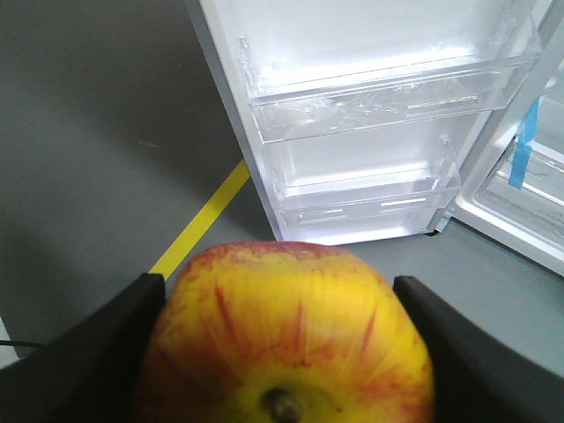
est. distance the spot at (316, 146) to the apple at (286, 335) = 0.588 m
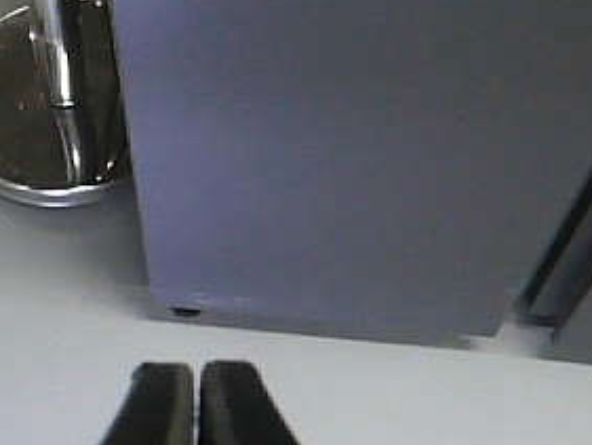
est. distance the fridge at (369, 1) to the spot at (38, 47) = 0.603 m
